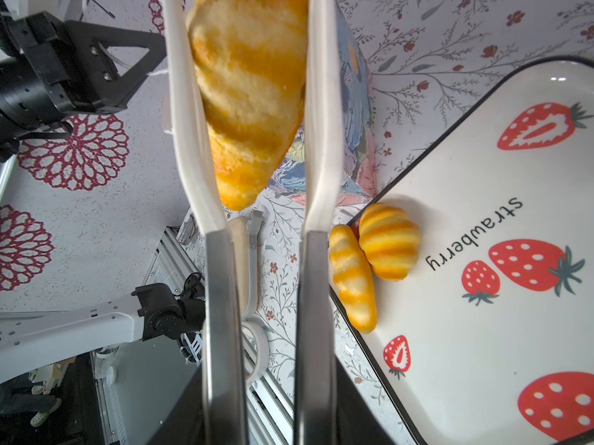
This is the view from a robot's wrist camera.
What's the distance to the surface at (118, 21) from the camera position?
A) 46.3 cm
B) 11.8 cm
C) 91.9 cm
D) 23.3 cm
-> A
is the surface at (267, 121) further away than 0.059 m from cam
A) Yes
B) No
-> A
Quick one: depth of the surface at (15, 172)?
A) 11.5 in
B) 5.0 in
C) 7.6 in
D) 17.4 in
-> D
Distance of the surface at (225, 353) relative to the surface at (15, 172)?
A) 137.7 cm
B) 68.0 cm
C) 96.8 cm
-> B
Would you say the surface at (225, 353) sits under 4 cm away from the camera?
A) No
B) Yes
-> A
